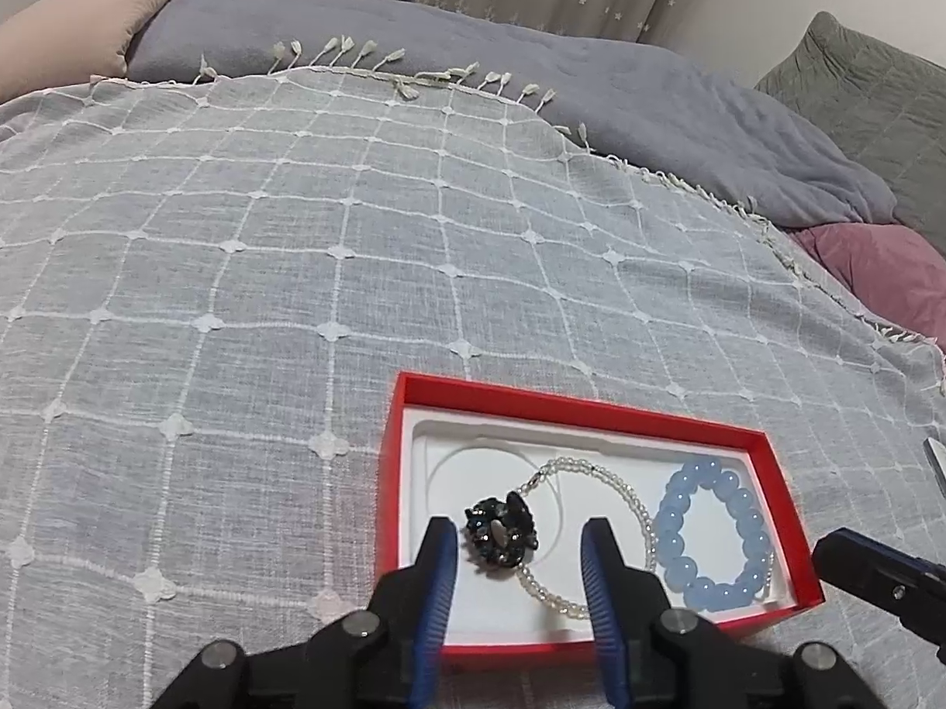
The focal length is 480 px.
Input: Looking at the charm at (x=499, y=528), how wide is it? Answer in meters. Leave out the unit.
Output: 0.021
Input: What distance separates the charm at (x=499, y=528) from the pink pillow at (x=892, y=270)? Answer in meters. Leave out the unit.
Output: 0.863
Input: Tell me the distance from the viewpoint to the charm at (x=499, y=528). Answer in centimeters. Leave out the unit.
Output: 14.8
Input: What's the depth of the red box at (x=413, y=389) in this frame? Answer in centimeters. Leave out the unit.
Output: 16.2
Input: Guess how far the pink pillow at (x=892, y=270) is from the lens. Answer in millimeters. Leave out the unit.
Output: 619
